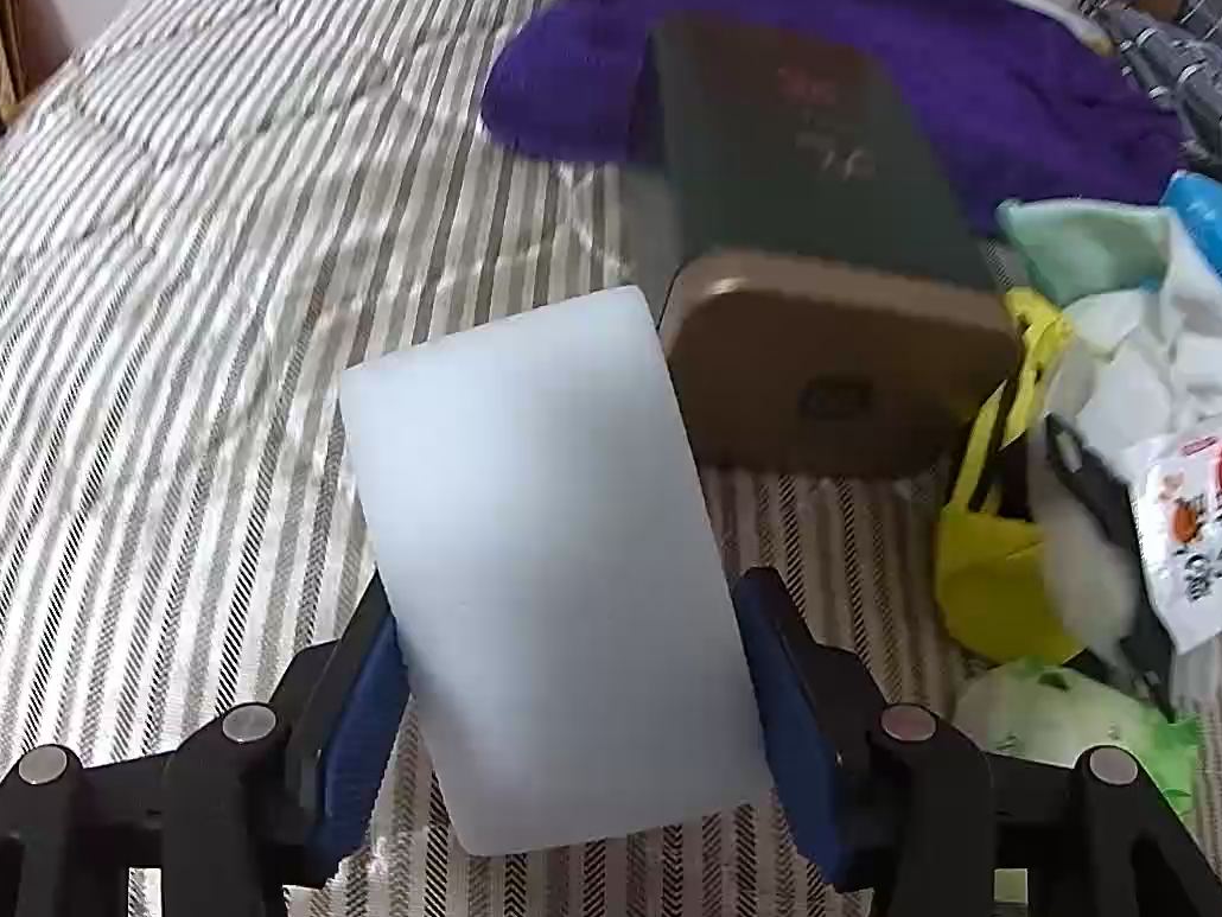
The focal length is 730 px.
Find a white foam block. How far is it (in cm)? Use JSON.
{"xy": [554, 559], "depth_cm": 9.5}
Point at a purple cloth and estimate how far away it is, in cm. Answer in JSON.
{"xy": [1004, 83], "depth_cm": 33.5}
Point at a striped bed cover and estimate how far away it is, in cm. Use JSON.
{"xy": [139, 310], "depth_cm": 18.7}
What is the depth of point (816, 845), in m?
0.07
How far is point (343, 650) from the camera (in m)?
0.09
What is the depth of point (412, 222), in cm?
21.9
